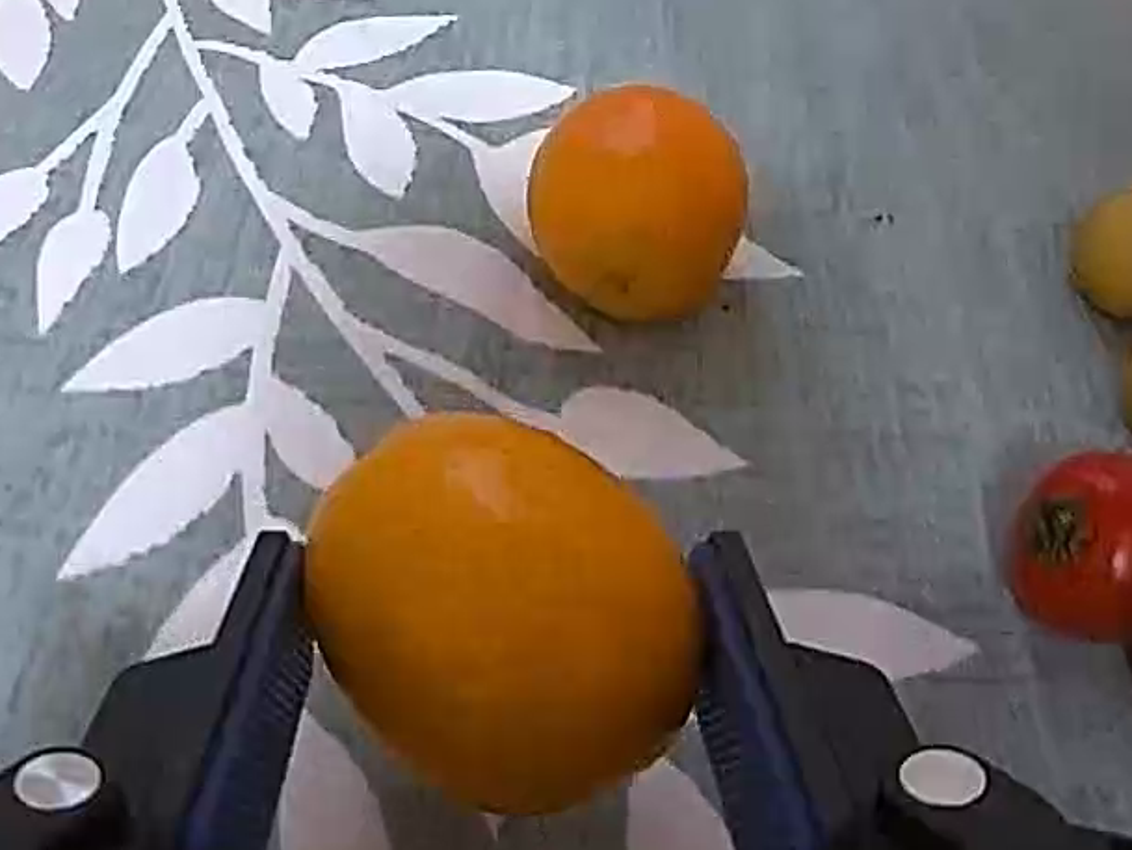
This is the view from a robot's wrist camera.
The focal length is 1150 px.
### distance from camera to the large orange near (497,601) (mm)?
102 mm

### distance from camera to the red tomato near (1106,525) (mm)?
138 mm

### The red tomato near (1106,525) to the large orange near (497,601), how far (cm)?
9.2 cm

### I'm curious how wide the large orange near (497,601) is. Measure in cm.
4.2 cm

